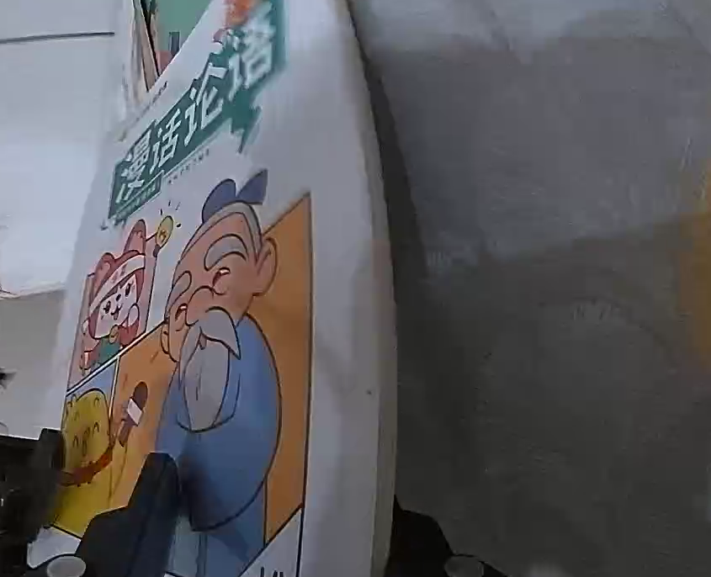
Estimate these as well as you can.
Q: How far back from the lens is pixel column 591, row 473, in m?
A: 0.100 m
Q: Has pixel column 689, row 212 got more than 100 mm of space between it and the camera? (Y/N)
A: N
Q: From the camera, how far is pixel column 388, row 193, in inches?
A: 5.7 in
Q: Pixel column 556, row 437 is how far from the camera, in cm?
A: 10.7 cm
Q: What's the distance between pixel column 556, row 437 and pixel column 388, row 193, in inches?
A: 3.1 in
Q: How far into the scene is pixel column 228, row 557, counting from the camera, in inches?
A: 4.1 in
